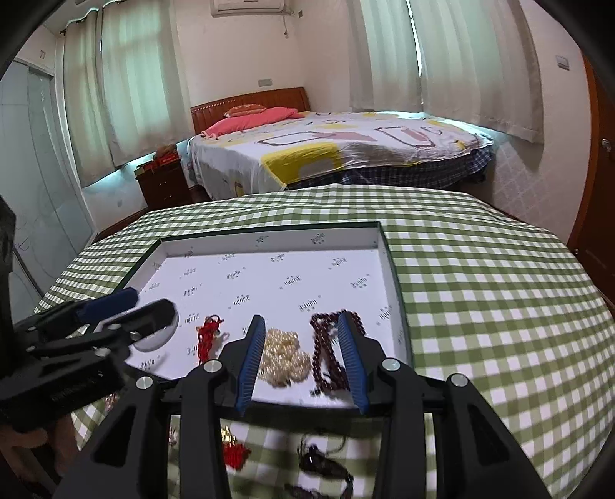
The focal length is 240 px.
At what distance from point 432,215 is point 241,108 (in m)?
2.239

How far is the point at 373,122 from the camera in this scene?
1.046 metres

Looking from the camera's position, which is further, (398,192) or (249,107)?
(249,107)

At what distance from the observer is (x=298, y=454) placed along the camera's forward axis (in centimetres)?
12.0

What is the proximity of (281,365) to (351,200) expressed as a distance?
368mm

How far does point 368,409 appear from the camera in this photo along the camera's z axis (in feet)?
0.209

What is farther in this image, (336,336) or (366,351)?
(336,336)

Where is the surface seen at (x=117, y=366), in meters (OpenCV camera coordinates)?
(-0.082, 0.047, 0.074)

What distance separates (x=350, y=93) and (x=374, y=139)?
1580mm

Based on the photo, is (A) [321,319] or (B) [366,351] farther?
(A) [321,319]

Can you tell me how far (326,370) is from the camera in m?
0.162

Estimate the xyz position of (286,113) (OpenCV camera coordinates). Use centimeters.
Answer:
(-12.8, -142.4, 190.7)

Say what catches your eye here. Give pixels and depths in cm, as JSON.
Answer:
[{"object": "red charm", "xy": [236, 453], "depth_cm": 11.6}, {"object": "dark red beads", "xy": [327, 345], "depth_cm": 17.4}, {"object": "dark pendant", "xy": [323, 465], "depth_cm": 10.4}]

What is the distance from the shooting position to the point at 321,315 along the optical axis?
0.201m

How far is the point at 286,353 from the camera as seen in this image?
17.3 cm

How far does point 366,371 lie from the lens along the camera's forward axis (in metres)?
0.076

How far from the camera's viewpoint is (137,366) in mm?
183

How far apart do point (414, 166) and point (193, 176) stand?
7.058 ft
